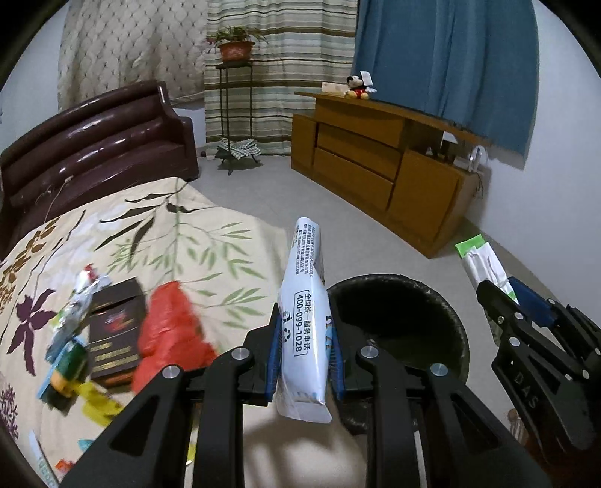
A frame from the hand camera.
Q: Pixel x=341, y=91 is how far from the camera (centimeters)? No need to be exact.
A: 126 centimeters
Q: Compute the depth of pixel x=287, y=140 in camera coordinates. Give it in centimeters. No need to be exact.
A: 204 centimeters
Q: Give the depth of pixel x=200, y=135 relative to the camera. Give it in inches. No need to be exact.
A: 79 inches
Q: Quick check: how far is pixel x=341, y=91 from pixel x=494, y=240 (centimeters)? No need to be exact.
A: 146 centimeters
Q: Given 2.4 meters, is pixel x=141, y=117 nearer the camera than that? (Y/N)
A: Y
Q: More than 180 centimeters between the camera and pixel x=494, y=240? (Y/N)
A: N
